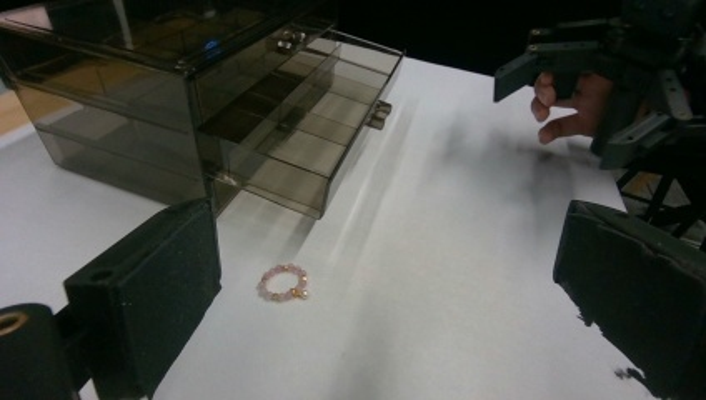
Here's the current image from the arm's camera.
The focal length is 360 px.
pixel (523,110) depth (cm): 43
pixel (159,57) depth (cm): 18
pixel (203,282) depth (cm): 8
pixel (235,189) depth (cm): 26
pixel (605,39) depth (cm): 27
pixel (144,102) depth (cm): 20
